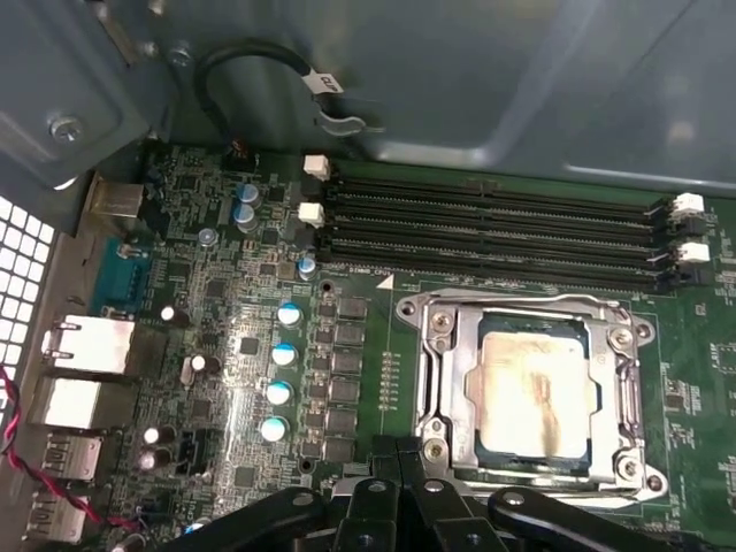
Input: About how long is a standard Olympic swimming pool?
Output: An Olympic swimming pool is 50 metres long.
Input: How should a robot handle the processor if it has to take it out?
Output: Release the retention levers first, then lift it straight up by its edges without touching the contacts underneath.
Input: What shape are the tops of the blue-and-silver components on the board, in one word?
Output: Round
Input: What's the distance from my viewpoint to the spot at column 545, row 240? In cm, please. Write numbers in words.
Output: Nineteen centimetres.
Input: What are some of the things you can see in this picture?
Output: Circuit board, processor, memory slots, capacitors, ports, cables, metal case, black gripper.
